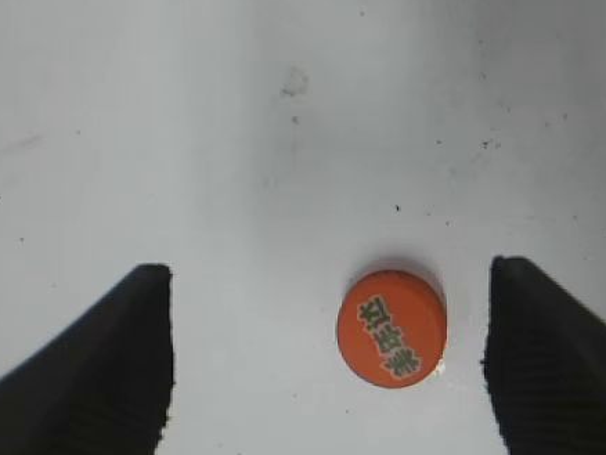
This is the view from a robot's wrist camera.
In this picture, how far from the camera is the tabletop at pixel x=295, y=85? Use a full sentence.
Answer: The tabletop at pixel x=295, y=85 appears at a camera distance of 7.4 inches.
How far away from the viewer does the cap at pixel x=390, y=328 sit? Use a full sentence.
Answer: The cap at pixel x=390, y=328 has a depth from the camera of 7.5 inches.
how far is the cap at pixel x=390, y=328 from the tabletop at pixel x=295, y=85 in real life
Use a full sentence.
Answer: distance from the tabletop at pixel x=295, y=85 to the cap at pixel x=390, y=328 is roughly 2.9 inches
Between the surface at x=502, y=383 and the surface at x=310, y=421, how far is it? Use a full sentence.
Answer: Taking depth into account, the surface at x=310, y=421 and the surface at x=502, y=383 are 4.1 inches apart.
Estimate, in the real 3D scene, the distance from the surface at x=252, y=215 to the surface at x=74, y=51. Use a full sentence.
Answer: The surface at x=252, y=215 and the surface at x=74, y=51 sit about 2.9 inches from each other.
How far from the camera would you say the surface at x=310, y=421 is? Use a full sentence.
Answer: Along the camera's viewing axis, the surface at x=310, y=421 is 8.1 inches out.
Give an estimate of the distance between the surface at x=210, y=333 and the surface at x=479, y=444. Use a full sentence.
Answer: As the crow flies, the surface at x=210, y=333 to the surface at x=479, y=444 is 3.3 inches.
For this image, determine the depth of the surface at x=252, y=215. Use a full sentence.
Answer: The surface at x=252, y=215 is at a depth of 7.8 inches.
